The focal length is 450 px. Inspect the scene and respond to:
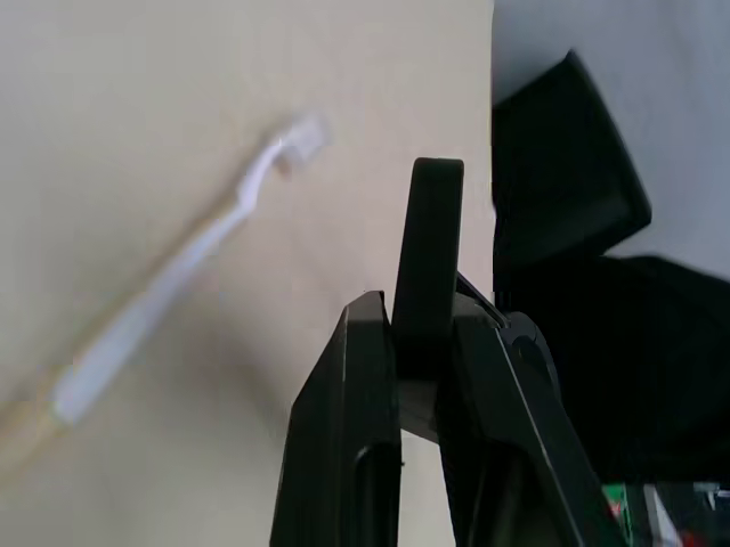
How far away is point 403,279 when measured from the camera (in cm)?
7.7

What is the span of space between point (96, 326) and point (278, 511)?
4.53 inches

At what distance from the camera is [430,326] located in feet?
0.237

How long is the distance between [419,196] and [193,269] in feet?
0.370

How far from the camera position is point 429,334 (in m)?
0.072

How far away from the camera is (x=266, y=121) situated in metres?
0.213

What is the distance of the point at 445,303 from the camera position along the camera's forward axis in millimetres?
74

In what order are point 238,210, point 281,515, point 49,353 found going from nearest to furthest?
point 281,515 → point 49,353 → point 238,210

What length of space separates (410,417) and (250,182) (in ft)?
0.460

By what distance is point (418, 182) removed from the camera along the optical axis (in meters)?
0.085

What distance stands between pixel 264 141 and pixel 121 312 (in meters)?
0.102

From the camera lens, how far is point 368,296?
89mm

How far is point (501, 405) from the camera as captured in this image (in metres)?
0.060

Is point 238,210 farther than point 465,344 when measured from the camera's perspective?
Yes

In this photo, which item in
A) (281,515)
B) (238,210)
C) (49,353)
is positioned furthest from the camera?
(238,210)

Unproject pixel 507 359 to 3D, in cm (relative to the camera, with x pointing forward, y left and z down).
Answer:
(6.7, -2.2, 1.3)

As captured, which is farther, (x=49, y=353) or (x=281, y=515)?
(x=49, y=353)

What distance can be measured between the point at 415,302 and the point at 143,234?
123 millimetres

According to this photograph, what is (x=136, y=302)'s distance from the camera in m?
0.151

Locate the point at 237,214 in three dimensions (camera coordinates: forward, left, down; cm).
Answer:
(18.8, 5.1, -2.4)

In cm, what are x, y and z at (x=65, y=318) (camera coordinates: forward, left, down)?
(13.7, 9.0, 1.4)
